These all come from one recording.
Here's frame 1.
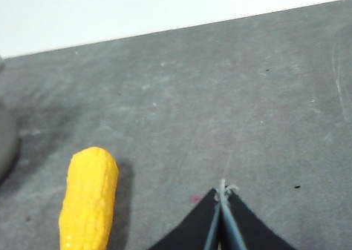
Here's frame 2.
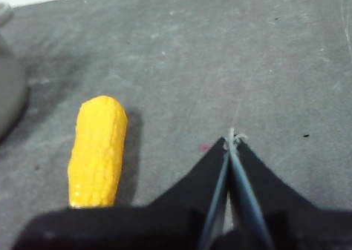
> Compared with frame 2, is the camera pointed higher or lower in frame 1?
Higher
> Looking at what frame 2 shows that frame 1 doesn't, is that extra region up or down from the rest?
Down
